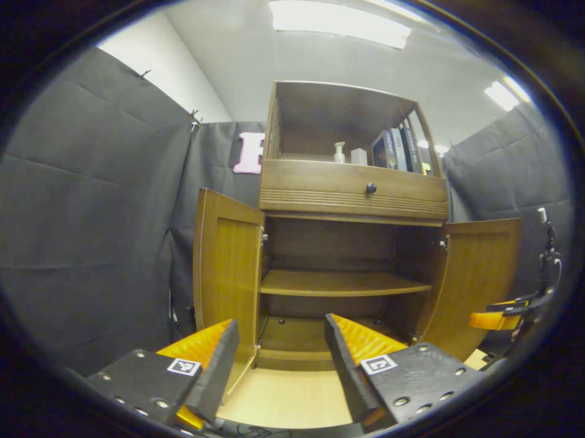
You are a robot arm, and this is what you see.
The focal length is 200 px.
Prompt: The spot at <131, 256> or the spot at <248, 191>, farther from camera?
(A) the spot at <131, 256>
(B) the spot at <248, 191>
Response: B

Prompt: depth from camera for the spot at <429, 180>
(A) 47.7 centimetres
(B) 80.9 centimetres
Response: A

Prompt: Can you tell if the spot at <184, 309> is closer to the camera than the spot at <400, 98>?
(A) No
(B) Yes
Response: A

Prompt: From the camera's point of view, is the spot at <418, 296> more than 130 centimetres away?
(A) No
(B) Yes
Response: A

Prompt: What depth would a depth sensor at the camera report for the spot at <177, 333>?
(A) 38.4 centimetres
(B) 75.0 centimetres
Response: B

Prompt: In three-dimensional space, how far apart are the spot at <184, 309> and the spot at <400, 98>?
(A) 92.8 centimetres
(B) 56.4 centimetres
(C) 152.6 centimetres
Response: C

